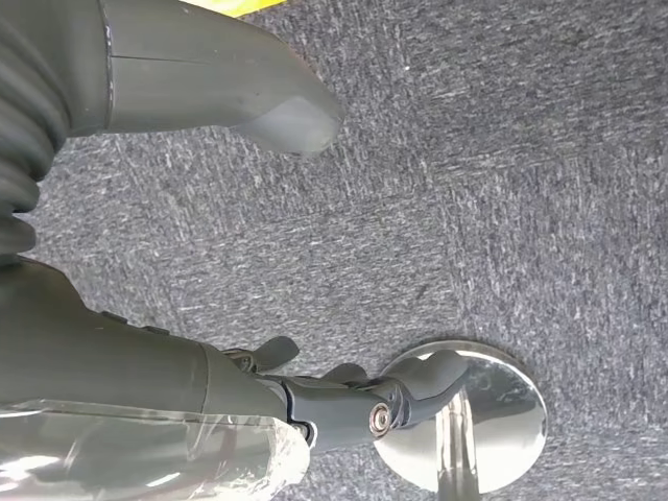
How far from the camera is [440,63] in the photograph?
63.1 cm

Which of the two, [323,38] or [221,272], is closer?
[323,38]

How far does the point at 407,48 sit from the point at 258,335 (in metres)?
0.548

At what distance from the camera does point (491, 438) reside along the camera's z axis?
804mm

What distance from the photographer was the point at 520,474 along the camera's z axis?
2.685ft

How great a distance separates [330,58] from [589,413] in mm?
747

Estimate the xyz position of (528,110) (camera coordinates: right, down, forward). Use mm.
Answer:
(277, -200, 633)

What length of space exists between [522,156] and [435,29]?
21.8 cm

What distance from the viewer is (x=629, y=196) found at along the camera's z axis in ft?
2.134

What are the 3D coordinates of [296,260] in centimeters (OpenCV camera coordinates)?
(-6.3, 1.7, 77.4)

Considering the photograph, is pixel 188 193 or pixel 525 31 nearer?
pixel 525 31

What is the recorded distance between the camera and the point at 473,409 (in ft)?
2.589

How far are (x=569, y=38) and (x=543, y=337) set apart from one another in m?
0.461

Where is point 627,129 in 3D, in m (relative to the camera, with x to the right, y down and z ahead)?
(0.413, -0.170, 0.620)

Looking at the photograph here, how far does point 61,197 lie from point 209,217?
0.276 meters

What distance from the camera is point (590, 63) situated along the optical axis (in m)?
0.601

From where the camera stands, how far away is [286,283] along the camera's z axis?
0.792m

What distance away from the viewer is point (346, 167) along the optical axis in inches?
27.73

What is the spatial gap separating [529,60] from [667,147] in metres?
0.233

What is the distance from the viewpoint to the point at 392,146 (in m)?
0.682
